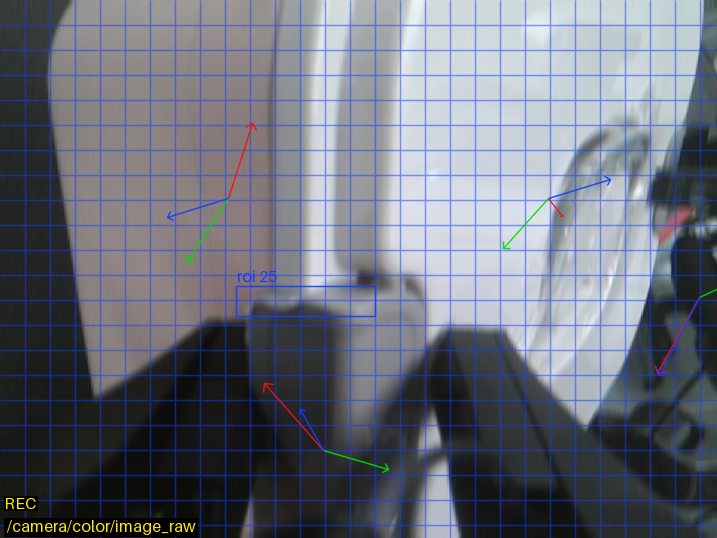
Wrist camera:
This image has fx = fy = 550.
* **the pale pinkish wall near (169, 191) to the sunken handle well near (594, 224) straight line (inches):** 6.5
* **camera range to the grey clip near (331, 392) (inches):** 3.4
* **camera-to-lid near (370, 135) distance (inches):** 3.4
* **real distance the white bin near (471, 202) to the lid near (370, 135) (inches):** 1.6
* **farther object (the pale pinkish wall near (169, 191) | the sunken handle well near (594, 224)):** sunken handle well
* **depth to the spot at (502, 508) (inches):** 2.8
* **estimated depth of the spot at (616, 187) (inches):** 8.4
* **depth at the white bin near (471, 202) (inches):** 4.7
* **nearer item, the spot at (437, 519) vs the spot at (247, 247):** spot at (247, 247)
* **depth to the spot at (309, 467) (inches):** 3.7
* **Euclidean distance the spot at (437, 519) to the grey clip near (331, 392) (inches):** 3.9
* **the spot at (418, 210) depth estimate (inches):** 3.9
